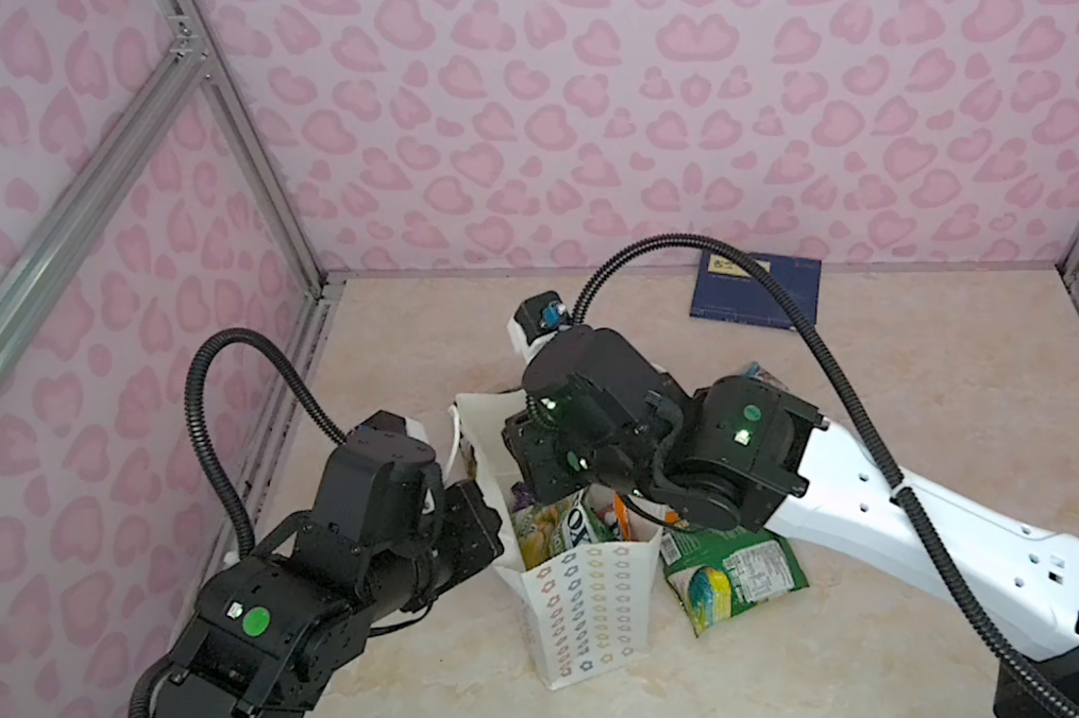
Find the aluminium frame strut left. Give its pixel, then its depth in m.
(176, 61), 0.902 m
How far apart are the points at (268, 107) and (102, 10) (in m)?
0.24
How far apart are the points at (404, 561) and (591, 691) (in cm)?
38.8
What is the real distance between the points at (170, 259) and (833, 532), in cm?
84.2
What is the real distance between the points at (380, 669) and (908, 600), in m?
0.59
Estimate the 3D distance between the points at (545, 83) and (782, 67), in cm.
30.5
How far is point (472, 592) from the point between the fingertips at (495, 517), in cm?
8.1
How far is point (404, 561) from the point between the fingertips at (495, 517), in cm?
16.8
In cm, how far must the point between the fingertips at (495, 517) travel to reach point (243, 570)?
26.3
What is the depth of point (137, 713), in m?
0.42
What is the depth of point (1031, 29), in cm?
97.7
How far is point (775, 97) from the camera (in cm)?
104.3
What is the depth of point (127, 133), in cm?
81.3
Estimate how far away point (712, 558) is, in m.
0.90
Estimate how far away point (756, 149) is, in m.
1.10
